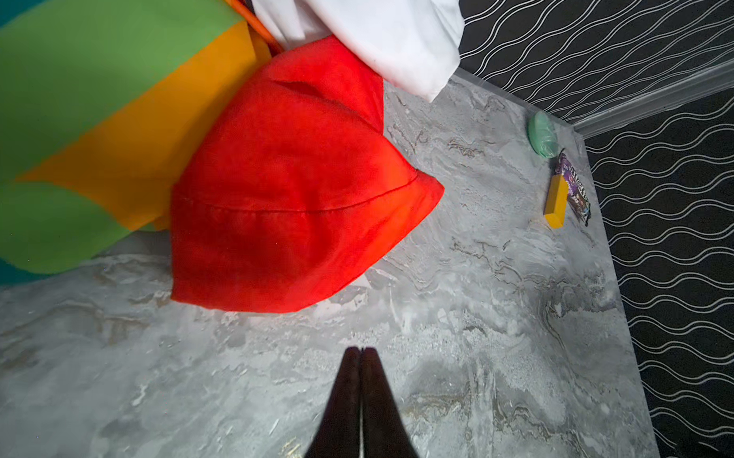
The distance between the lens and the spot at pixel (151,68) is 10.6 cm.
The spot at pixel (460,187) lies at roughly 31.0 cm from the camera.
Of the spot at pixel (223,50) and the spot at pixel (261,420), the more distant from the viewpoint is the spot at pixel (261,420).
